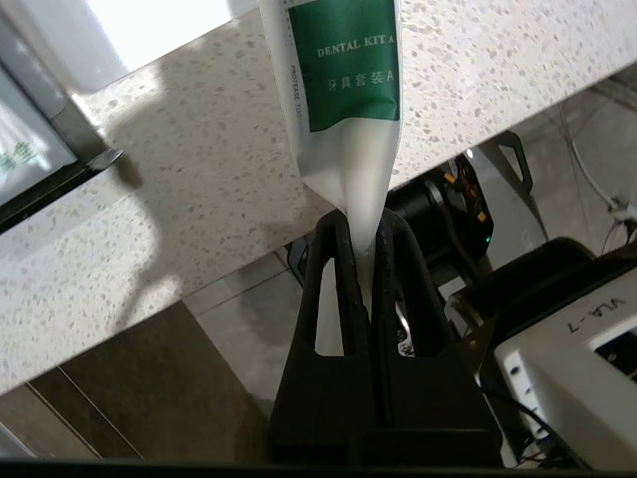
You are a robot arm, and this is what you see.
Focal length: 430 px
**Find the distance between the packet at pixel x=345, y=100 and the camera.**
Depth: 10.8 cm.

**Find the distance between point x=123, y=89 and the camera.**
Depth: 23.3 cm.

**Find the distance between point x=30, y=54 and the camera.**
Depth: 21.7 cm.

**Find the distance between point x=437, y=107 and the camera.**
Depth: 26.4 cm.

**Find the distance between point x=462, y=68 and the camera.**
Depth: 25.9 cm.

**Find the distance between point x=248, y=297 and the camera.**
Depth: 123.6 cm.

